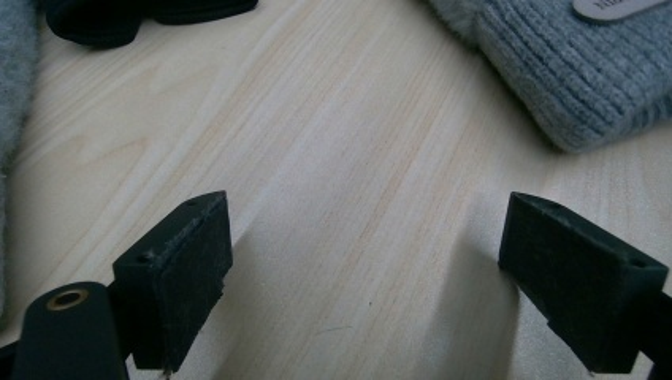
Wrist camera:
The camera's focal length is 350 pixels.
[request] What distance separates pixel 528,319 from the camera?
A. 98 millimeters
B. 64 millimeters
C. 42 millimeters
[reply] A
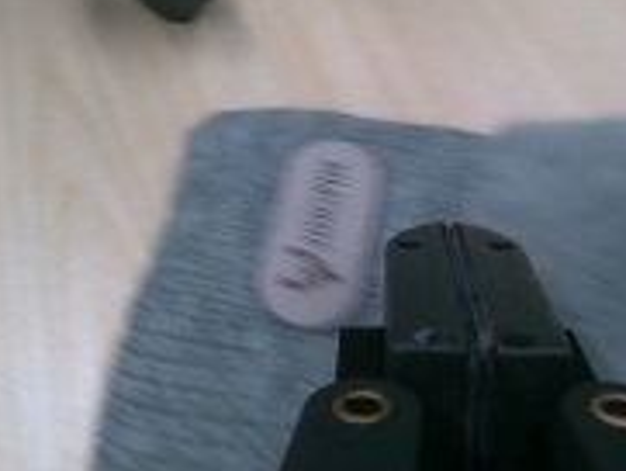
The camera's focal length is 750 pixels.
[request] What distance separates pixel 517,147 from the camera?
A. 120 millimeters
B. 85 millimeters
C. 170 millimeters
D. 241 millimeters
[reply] C
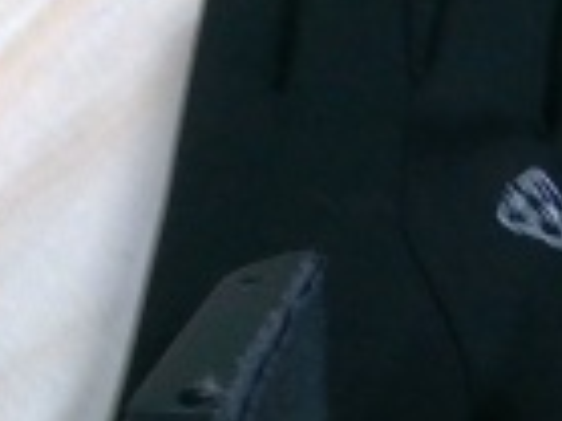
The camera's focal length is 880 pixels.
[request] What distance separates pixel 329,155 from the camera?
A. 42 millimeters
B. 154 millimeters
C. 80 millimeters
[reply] B
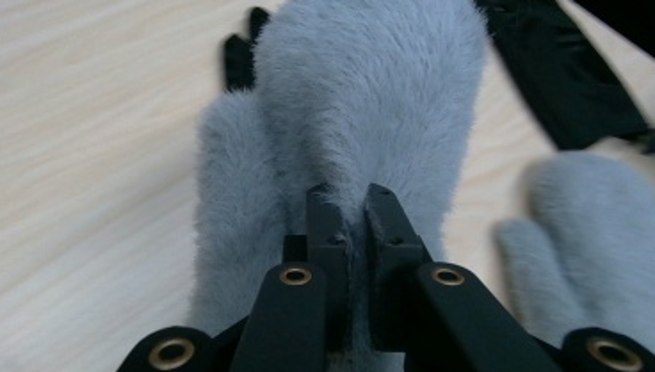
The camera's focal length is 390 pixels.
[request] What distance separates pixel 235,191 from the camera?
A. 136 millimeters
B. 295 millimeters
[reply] A
